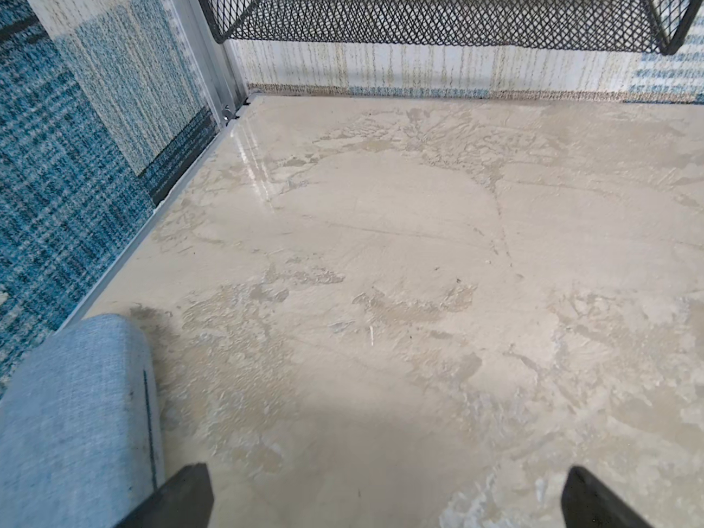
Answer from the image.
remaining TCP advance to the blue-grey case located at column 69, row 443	4.2 cm
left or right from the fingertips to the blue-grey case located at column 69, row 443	left
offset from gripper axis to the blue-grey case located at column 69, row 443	left 12.3 cm; down 3.2 cm
